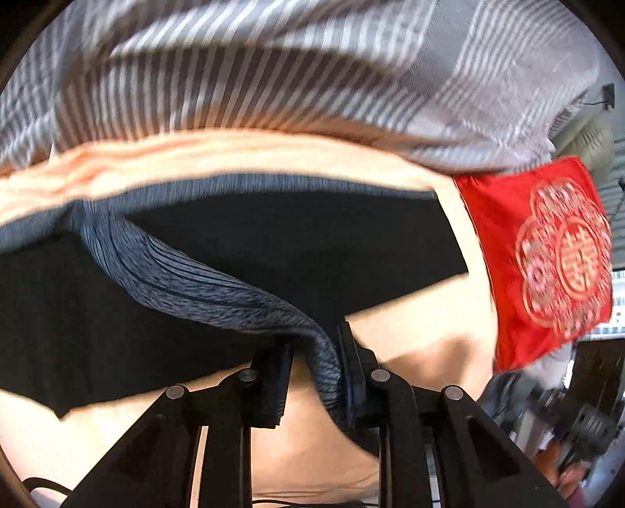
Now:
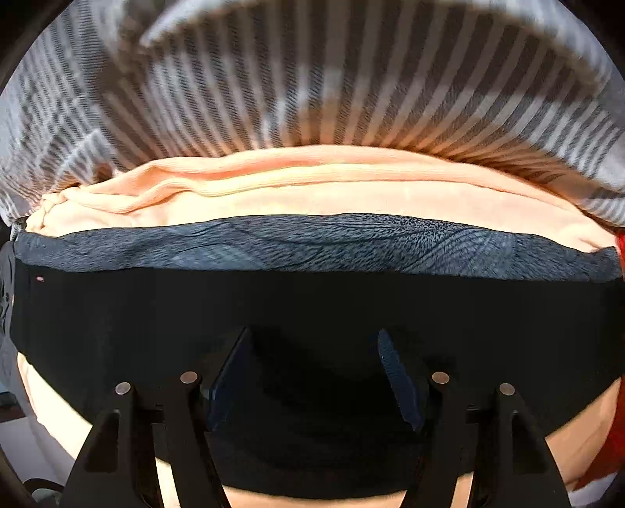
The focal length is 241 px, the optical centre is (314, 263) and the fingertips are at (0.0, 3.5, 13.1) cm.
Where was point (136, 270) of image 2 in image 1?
[63, 234]
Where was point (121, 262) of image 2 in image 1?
[55, 229]
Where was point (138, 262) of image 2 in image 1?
[65, 225]
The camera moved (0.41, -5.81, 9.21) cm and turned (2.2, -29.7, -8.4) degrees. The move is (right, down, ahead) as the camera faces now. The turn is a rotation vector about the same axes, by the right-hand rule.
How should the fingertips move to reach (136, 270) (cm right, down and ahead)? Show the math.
Match in image 1: (63, 234)
Lens distortion: too large to triangulate
Depth ≈ 15.5 cm
Right of the camera ≈ -14.4 cm
Down from the camera ≈ 0.5 cm
From the fingertips = (right, down, depth) - fingertips = (-14.4, 0.5, 15.5) - (0.0, 3.5, 13.1) = (-14.4, -3.0, 2.4) cm
Between the fingers? no
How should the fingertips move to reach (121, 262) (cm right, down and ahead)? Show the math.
Match in image 1: (55, 229)
Lens distortion: too large to triangulate
Depth ≈ 15.6 cm
Right of the camera ≈ -16.4 cm
Down from the camera ≈ -0.2 cm
From the fingertips = (right, down, depth) - fingertips = (-16.4, -0.2, 15.6) - (0.0, 3.5, 13.1) = (-16.4, -3.7, 2.5) cm
Between the fingers? no
